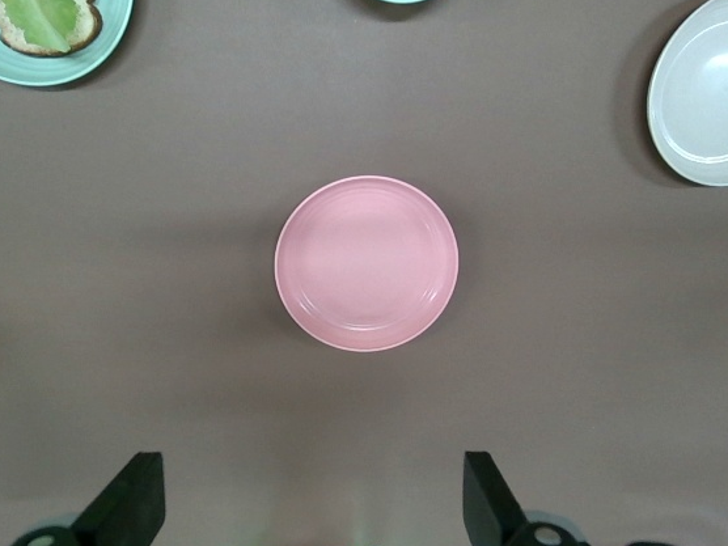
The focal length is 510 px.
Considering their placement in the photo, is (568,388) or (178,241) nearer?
(178,241)

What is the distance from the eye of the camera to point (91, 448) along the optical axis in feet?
1.99

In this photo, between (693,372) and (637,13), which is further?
(693,372)

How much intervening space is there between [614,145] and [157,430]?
62.0 cm

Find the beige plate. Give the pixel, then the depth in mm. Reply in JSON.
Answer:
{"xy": [712, 84], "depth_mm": 539}

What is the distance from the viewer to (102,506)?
117 mm

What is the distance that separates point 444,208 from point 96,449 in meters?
0.51

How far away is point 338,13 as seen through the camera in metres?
0.49

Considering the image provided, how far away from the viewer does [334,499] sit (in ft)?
2.17

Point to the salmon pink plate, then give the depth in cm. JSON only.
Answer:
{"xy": [367, 262], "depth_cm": 56.8}

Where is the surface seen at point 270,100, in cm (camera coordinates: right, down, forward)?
(-9.5, -17.5, 50.8)

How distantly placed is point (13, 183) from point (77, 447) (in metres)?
0.32

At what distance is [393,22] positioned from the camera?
498mm

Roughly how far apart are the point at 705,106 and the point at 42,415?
821 mm

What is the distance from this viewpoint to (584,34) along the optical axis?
0.52m

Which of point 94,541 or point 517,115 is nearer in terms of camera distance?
point 94,541

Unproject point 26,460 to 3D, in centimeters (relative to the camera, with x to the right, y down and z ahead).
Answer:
(-41.3, 22.9, 60.3)

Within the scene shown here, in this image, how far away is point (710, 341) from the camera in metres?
0.64

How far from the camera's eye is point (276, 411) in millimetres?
615
